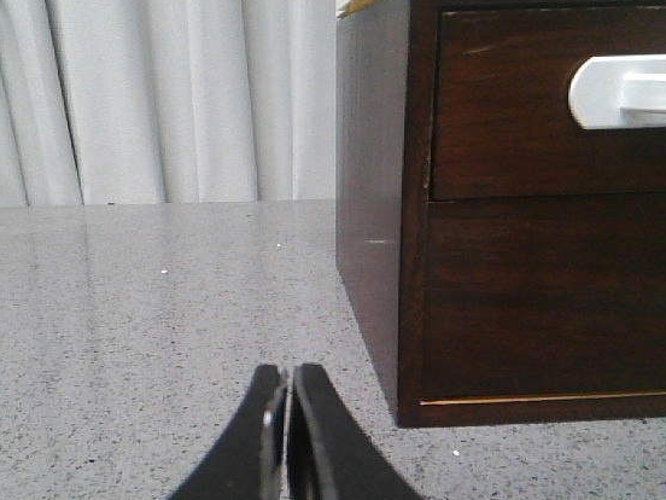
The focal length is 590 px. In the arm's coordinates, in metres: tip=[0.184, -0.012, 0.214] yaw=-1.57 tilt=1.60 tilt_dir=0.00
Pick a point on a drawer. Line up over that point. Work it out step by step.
Drawer: pixel (508, 138)
Spot straight below the gripper: below the picture
Error right in the picture ≈ 0.100 m
Error up in the picture ≈ 0.161 m
Picture right, in the arm's axes = (cos(yaw), sin(yaw)) = (cos(-1.57), sin(-1.57)) = (0.001, -1.000)
Picture up, in the arm's axes = (-sin(yaw), cos(yaw)) = (1.000, 0.001)
Move = error right × picture right + error up × picture up = 0.100 × (0.001, -1.000) + 0.161 × (1.000, 0.001) = (0.161, -0.100) m
Goal = tip + move = (0.184, -0.012) + (0.161, -0.100) = (0.345, -0.112) m
Distance to move = √(0.161² + (-0.100)²) = 0.190 m
Lined up before moving (within 0.02 m)? 0.190 ≥ 0.02, so no
